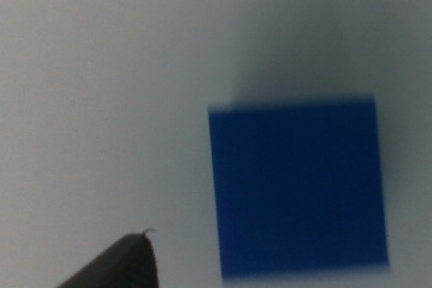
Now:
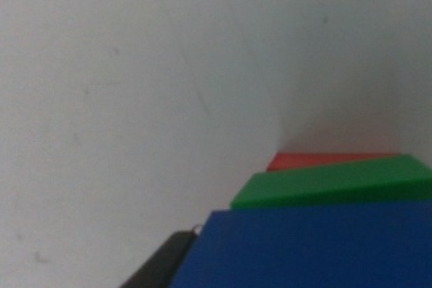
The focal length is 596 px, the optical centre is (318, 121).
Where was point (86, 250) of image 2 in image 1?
out of view
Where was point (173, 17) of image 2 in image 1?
out of view
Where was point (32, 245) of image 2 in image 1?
out of view
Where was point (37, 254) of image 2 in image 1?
out of view
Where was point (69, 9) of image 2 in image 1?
out of view
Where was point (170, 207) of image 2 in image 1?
out of view
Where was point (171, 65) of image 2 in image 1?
out of view
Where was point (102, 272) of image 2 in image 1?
out of view
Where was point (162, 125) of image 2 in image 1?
out of view
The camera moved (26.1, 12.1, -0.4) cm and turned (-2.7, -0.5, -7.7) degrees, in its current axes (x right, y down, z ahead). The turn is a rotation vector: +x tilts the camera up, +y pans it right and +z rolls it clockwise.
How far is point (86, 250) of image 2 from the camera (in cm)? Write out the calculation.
In image 1: out of view, so can't triangulate
Depth ≈ 24.1 cm
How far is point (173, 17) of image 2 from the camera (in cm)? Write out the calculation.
In image 1: out of view, so can't triangulate
Depth ≈ 23.4 cm
